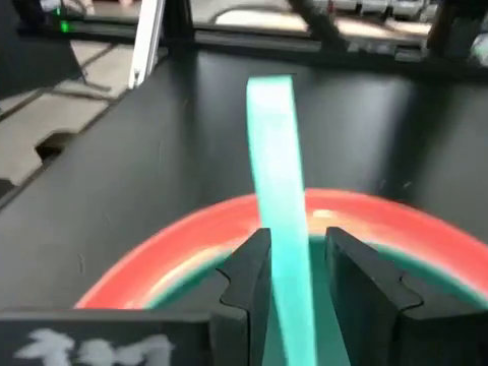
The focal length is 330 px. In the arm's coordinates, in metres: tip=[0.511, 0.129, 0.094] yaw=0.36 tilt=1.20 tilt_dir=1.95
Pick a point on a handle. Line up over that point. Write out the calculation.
Handle: at (290, 296)
Spot straight below the gripper: (297, 240)
Gap right in the image ≈ -0.003 m
Gap up in the image ≈ -0.016 m
Image right, in the arm's axes = (cos(yaw), sin(yaw)) = (cos(0.36), sin(0.36)) = (0.936, 0.352)
Image up, in the arm's axes = (-sin(yaw), cos(yaw)) = (-0.352, 0.936)
Move = gap right × image right + gap up × image up = -0.003 × (0.936, 0.352) + (-0.016) × (-0.352, 0.936) = (0.003, -0.016) m
Goal = tip + move = (0.511, 0.129) + (0.003, -0.016) = (0.514, 0.113) m
Distance to move = √(0.003² + (-0.016)²) = 0.016 m
Lined up to begin with (within 0.02 m)? 0.016 < 0.02, so yes
